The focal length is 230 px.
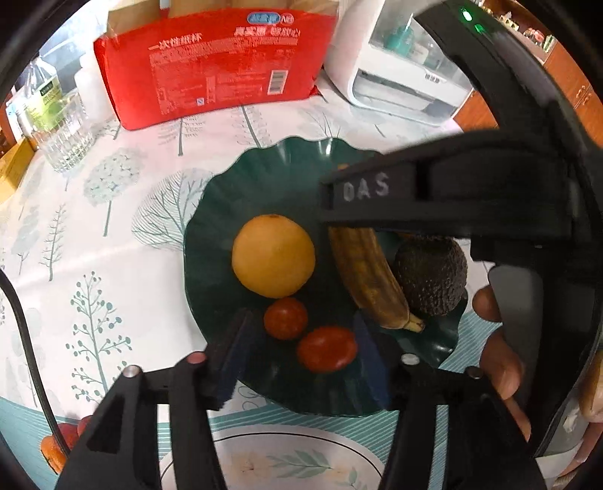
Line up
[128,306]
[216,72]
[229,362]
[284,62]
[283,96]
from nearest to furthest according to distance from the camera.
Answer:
1. [229,362]
2. [128,306]
3. [216,72]
4. [284,62]
5. [283,96]

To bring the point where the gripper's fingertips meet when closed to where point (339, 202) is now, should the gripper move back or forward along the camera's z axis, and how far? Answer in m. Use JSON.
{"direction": "back", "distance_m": 0.057}

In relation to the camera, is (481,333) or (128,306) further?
(481,333)

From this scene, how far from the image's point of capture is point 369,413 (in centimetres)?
11.7

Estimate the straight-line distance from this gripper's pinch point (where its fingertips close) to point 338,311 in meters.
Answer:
0.046

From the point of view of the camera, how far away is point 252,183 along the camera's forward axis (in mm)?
186

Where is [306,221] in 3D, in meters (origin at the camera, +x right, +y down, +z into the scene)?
(0.005, -0.028, 0.190)

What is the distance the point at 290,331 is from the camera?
0.137 metres

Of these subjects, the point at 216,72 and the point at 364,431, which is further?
the point at 216,72

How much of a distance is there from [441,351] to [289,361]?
0.121 meters

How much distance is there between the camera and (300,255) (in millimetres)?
134

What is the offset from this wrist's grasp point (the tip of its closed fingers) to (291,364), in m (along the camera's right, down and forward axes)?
(-0.006, 0.035, 0.007)

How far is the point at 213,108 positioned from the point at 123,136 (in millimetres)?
128

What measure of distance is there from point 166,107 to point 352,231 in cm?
26.1

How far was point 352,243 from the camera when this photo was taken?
0.152m

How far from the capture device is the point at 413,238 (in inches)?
6.34

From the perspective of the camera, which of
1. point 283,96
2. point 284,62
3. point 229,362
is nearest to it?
point 229,362

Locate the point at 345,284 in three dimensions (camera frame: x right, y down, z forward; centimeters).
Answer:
(3.2, 2.1, 16.4)

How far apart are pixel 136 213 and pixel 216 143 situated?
11.4cm

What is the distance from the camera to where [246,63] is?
19.4 cm

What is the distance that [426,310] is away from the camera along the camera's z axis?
6.10 inches

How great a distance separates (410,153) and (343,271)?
0.395 feet

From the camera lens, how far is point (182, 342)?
14.1 centimetres

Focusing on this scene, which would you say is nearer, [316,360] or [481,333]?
[316,360]

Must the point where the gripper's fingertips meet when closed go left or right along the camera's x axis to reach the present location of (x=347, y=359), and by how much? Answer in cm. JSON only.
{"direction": "right", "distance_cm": 2.7}

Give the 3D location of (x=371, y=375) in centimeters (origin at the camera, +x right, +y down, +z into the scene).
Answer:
(2.9, 5.0, 8.4)

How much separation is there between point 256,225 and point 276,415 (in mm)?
129
